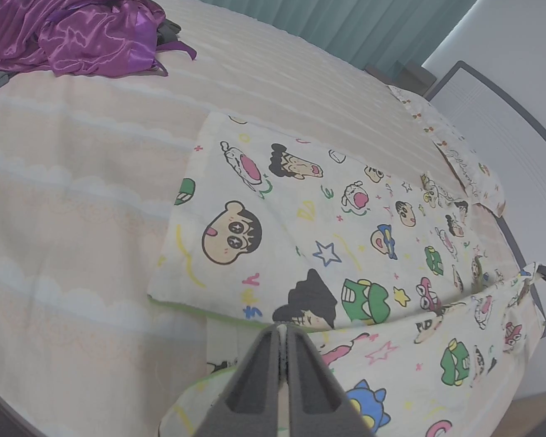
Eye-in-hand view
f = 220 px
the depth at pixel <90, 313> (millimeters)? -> 93 mm.
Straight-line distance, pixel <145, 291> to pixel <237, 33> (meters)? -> 0.689 m.
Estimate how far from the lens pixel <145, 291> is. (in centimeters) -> 11.3 cm.
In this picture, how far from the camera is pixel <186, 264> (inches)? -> 5.0 in.
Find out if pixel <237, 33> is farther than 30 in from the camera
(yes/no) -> No.
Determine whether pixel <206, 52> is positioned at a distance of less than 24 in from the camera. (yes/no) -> Yes.
